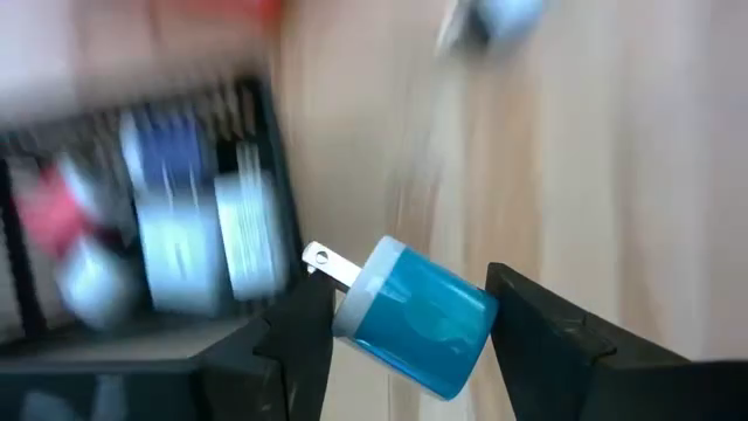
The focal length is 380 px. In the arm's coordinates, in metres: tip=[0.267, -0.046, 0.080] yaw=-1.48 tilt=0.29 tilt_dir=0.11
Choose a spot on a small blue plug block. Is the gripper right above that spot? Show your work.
Small blue plug block: at (411, 318)
Spot straight below the gripper: (412, 279)
Offset right in the image ≈ -0.002 m
Offset up in the image ≈ -0.004 m
Image right, in the arm's axes = (cos(yaw), sin(yaw)) = (cos(-1.48), sin(-1.48)) = (0.091, -0.996)
Image up, in the arm's axes = (-sin(yaw), cos(yaw)) = (0.996, 0.091)
Move = offset right · image right + offset up · image up = -0.002 · (0.091, -0.996) + (-0.004) · (0.996, 0.091) = (-0.004, 0.002) m
Goal = tip + move = (0.267, -0.046) + (-0.004, 0.002) = (0.263, -0.044) m
Length of the move = √((-0.004)² + 0.002²) = 0.004 m
Lined up (within 0.02 m)? 0.004 < 0.02, so yes
